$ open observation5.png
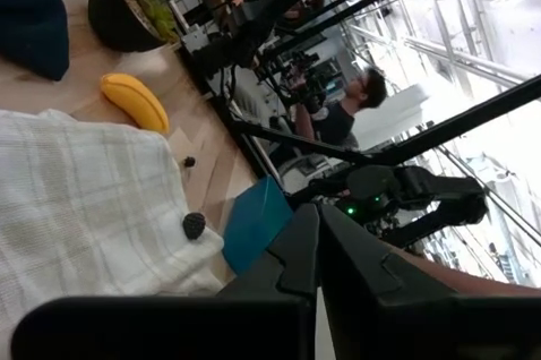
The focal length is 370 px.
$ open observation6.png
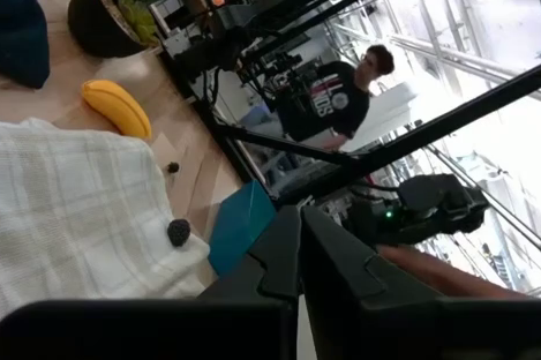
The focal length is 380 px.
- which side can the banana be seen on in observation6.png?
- Left.
